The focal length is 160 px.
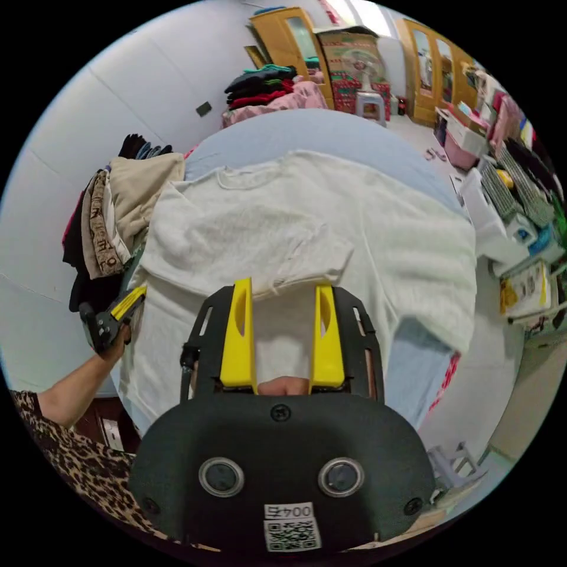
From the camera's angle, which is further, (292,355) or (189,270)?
(189,270)

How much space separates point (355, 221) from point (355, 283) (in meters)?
0.11

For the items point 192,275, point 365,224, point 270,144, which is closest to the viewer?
point 365,224

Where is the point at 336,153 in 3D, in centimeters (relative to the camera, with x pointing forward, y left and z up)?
(34.2, -14.2, 35.6)

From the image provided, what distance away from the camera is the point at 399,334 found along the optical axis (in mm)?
205

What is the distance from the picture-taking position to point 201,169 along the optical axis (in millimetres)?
543

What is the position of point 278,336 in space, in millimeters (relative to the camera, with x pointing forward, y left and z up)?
(262, 8, -82)

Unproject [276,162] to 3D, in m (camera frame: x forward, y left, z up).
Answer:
(0.385, 0.020, 0.347)

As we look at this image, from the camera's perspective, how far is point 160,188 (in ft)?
1.68

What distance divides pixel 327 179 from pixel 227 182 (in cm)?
30.4

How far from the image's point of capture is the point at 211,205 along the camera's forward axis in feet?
1.37

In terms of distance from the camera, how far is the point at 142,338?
0.38 metres

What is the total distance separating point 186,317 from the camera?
0.33 m

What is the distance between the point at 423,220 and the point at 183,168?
0.91 m

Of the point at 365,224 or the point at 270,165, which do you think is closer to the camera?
the point at 365,224

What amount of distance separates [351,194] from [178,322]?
0.47 meters

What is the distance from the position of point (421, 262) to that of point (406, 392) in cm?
20.3

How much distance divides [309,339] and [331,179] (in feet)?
1.07

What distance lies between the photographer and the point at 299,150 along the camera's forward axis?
13.74 inches

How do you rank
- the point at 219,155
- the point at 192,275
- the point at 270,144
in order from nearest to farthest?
the point at 192,275 < the point at 270,144 < the point at 219,155

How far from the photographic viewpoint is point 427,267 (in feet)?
0.66

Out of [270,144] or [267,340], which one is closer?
[267,340]

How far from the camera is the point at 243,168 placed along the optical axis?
0.43 metres
